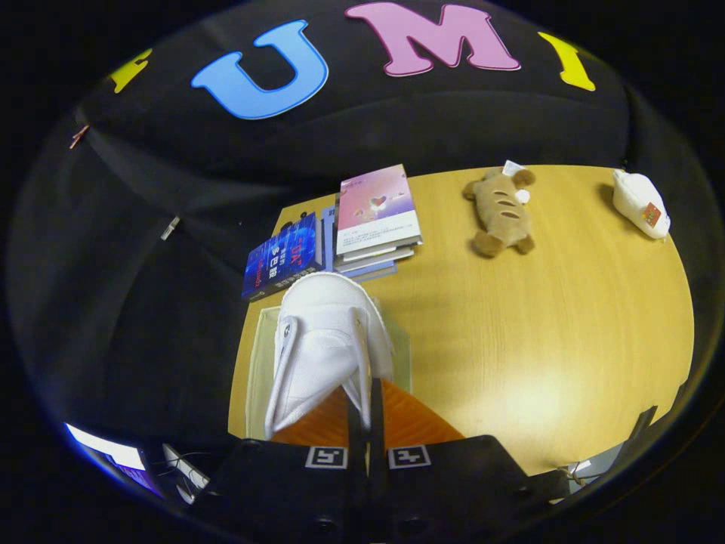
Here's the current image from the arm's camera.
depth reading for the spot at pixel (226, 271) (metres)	0.908
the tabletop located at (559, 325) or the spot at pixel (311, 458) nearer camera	spot at pixel (311, 458)
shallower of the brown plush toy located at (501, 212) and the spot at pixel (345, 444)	spot at pixel (345, 444)
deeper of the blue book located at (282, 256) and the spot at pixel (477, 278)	blue book located at (282, 256)
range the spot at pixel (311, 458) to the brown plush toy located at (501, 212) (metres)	0.477
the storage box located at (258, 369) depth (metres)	0.314
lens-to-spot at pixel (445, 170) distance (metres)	0.632
